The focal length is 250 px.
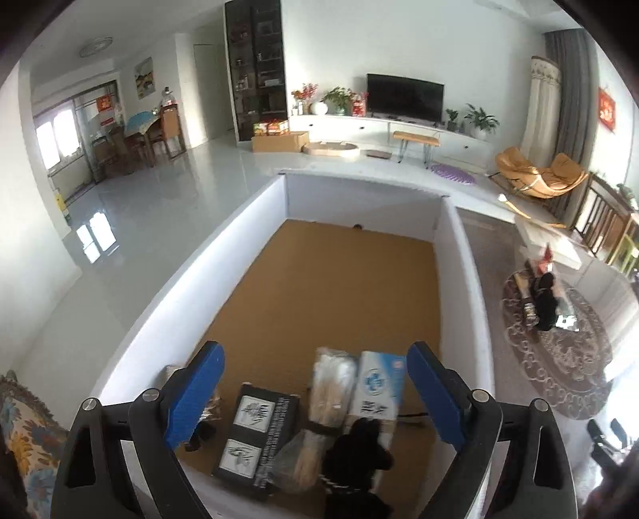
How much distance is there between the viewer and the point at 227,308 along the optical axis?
0.301 metres

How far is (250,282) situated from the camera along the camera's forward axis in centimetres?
33.2

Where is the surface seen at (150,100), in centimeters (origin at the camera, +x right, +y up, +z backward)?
(-284.9, 310.1, -275.5)

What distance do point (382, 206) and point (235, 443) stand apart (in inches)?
14.44

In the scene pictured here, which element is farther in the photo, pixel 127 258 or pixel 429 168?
pixel 429 168

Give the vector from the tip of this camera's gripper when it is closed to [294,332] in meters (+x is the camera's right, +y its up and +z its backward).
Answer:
(-0.022, -0.029, -0.148)

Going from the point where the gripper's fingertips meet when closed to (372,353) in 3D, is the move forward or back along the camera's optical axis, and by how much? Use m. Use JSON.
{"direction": "forward", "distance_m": 0.055}

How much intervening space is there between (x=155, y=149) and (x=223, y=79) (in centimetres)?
173.0

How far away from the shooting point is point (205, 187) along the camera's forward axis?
2159 mm

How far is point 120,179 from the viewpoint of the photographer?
2.847 metres

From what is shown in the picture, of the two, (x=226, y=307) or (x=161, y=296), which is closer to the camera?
(x=161, y=296)

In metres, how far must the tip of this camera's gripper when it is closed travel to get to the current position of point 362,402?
0.073

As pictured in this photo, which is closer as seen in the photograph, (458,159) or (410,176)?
(410,176)

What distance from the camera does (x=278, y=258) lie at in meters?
0.366

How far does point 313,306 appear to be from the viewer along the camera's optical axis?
0.307 m

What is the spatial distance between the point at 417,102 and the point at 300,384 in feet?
9.656

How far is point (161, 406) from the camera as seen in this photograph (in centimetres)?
6.0

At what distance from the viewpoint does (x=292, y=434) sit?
0.505 ft

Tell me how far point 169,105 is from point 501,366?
449.4cm

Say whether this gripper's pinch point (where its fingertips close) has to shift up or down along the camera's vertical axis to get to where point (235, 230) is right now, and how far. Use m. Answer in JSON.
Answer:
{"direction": "up", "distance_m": 0.097}

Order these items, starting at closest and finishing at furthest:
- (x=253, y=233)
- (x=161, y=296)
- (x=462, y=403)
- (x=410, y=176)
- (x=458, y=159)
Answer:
1. (x=462, y=403)
2. (x=161, y=296)
3. (x=253, y=233)
4. (x=410, y=176)
5. (x=458, y=159)

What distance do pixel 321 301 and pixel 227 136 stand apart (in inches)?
167.96

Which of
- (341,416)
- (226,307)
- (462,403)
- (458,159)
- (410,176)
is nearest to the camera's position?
(462,403)

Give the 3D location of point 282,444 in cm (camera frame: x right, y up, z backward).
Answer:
(-2.1, -11.8, -14.5)

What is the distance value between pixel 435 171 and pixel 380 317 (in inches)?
92.88

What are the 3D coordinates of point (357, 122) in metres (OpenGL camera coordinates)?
(0.489, 1.703, -2.296)

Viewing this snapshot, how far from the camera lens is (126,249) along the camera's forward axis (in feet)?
5.178
